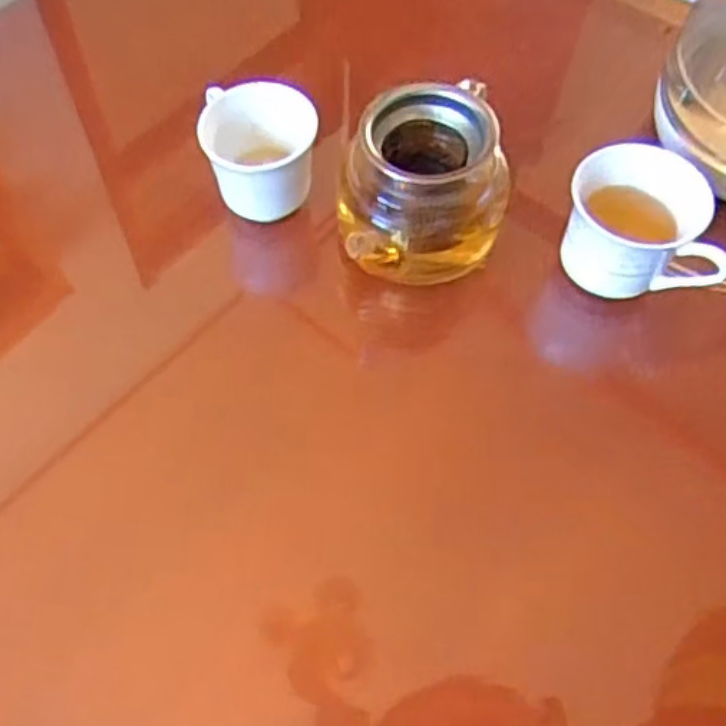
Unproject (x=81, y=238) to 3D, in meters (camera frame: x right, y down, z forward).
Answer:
(-0.756, -0.333, 2.086)

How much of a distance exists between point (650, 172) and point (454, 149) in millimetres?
111

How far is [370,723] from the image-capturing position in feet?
2.574

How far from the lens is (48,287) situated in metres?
2.094

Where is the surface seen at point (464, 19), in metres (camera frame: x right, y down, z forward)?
(0.105, -0.366, 0.866)

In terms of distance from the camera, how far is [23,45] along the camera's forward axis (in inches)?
62.41

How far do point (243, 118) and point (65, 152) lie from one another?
5.113ft

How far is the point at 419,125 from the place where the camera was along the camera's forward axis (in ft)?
1.572

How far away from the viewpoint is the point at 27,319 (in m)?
2.105

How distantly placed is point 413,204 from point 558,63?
0.557 metres

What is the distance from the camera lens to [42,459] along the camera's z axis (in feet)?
7.956

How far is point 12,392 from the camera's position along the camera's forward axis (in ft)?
7.331

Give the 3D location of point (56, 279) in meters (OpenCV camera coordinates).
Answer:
(-0.829, -0.227, 2.100)

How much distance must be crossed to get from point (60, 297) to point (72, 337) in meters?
0.163

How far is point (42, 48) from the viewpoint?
5.386ft

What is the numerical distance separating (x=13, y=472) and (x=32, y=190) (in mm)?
949

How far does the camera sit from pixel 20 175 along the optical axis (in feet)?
5.936
